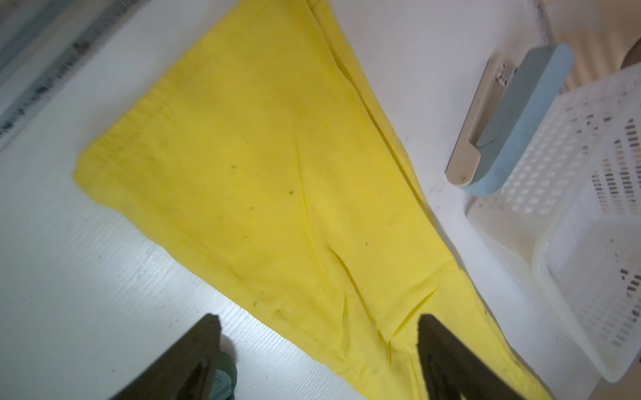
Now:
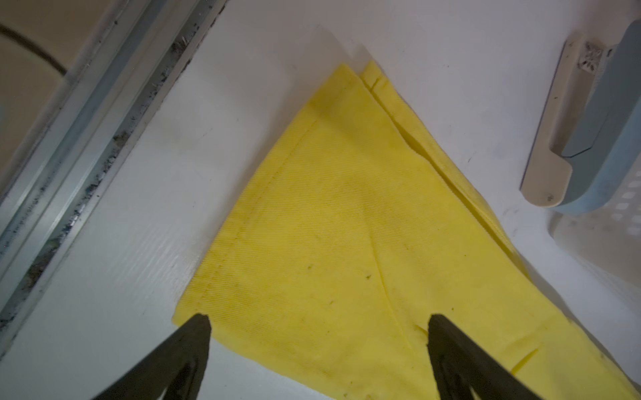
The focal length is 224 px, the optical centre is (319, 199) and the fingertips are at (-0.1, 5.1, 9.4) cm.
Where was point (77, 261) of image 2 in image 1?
out of view
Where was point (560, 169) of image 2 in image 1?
[473, 156]
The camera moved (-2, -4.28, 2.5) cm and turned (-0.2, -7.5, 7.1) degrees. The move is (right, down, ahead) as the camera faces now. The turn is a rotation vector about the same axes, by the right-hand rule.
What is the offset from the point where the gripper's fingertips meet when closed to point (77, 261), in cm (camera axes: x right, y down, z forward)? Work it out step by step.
Match in image 1: out of view, so can't triangulate
Depth by eye ≈ 14.8 cm
Right of the camera ≈ -16.1 cm
Down from the camera ≈ 3.9 cm
Offset = (right, down, depth) - fingertips = (-16.1, 3.9, 14.8) - (-0.1, 5.1, 9.4) = (-16.0, -1.2, 5.4) cm
Between the fingers? no
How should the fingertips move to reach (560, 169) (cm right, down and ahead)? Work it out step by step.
Match in image 1: (473, 156)
Lens distortion: small
Corrected for the turn = (473, 156) rotated by (0.2, 7.5, -7.1) degrees = (513, 128)
Shift in x = 513 - 560 = -47 px
Pixels from centre = 513 - 319 = 194 px
Depth = (focal length * move right - pixels from centre * move ahead) / shift = (224 * (-2) - 194 * 2.5) / (-47) = (-448 - 485) / (-47) = -933 / (-47) = 19.9 cm
Right of the camera ≈ 21.5 cm
Down from the camera ≈ -2.5 cm
Offset = (right, down, depth) - fingertips = (21.5, -2.5, 19.9) - (-0.1, 5.1, 9.4) = (21.6, -7.6, 10.5) cm
Between the fingers? no
